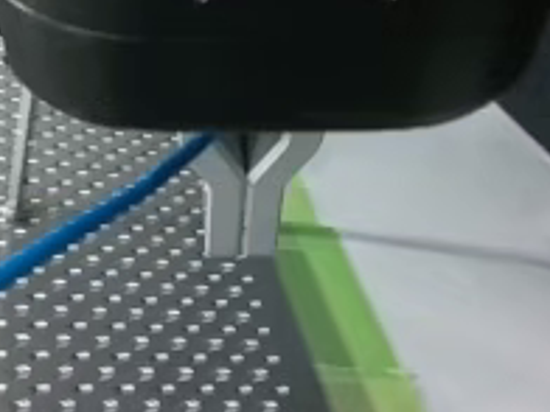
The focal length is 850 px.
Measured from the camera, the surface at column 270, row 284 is 491 millimeters away.
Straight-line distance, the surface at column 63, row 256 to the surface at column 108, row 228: 37 millimeters.
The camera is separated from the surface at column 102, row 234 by 483 millimeters.
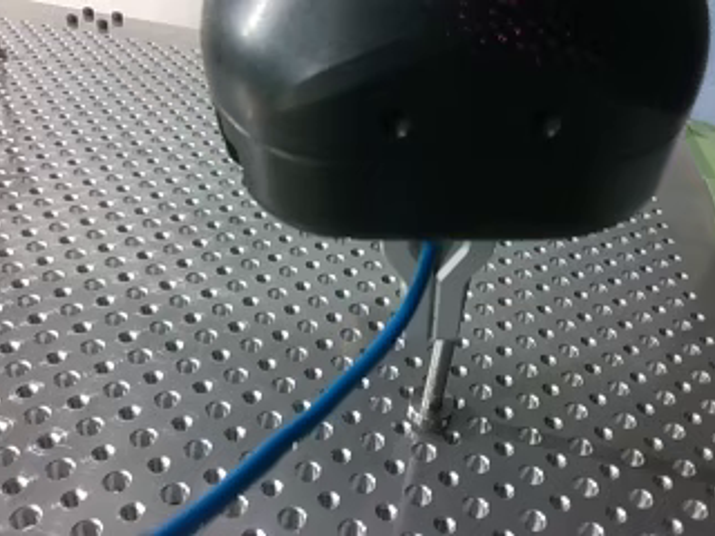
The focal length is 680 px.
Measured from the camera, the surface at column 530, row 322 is 327 millimeters away.
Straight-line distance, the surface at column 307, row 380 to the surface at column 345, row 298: 62 millimeters.
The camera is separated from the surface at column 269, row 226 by 381 millimeters.
